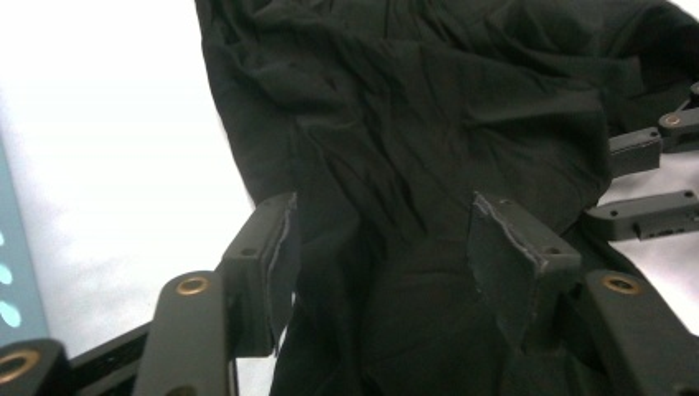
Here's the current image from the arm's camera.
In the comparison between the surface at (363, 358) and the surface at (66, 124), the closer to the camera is the surface at (363, 358).
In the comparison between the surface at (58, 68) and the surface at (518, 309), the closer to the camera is the surface at (518, 309).
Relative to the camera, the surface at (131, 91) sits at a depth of 7 inches.
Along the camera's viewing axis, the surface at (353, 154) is 7 inches out.
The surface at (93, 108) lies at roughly 7 inches from the camera.
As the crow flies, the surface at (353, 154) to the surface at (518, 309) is 5 inches.
